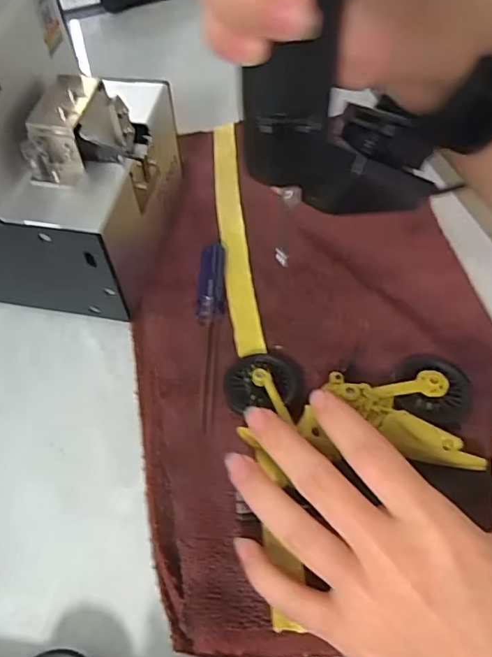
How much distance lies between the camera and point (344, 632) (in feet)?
0.666

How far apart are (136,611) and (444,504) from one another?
13.7 cm

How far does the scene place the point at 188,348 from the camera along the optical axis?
292 millimetres

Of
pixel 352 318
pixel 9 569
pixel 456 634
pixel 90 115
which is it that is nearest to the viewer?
pixel 456 634

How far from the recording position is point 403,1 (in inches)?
6.58

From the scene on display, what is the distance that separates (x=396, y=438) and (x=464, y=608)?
0.249 feet

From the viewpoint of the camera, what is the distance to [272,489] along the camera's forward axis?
0.216 metres

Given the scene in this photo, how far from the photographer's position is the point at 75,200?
0.261 m

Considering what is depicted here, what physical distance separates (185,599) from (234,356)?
0.404 feet

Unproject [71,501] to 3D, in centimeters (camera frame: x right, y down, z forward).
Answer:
(-8.8, 8.6, 25.8)

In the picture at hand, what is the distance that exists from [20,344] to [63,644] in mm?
163

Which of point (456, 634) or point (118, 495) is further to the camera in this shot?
point (118, 495)

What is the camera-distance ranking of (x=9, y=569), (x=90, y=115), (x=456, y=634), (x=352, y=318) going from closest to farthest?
(x=456, y=634)
(x=9, y=569)
(x=90, y=115)
(x=352, y=318)

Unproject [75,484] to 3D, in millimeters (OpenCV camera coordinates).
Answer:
(-88, 79, 264)

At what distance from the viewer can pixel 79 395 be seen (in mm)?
293

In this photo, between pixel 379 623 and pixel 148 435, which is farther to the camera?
pixel 148 435

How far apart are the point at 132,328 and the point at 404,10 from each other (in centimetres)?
20.5

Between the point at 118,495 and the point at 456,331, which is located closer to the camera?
the point at 118,495

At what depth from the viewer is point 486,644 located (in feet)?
0.612

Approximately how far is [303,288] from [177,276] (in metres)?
0.077

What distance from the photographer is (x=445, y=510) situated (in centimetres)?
20.5

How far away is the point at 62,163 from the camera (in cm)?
27.2

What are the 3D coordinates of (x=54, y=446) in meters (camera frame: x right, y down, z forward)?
(-0.103, 0.064, 0.277)
